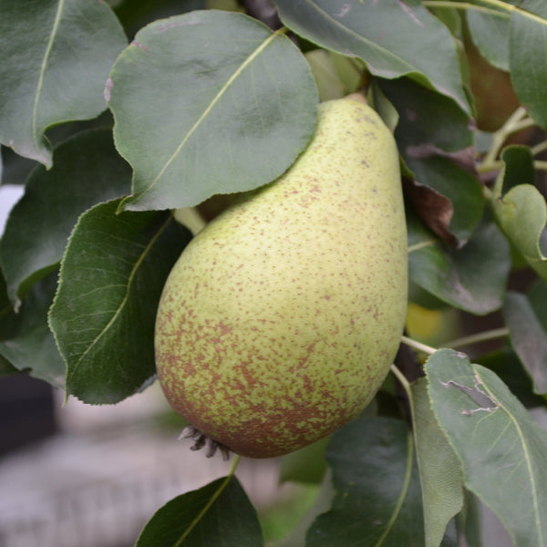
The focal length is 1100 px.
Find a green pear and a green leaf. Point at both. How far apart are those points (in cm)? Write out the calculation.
Green pear: pixel (292, 295), depth ≈ 29.4 cm
Green leaf: pixel (209, 107), depth ≈ 31.1 cm
Offset across the image ≈ 5.8 cm
Depth offset = 31.1 - 29.4 = 1.7 cm
Straight-line distance = √(offset across the image² + depth offset²) = √(5.8² + 1.7²) = 6.0 cm
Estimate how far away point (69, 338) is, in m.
0.303
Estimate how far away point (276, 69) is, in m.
0.319
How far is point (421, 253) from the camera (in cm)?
35.6
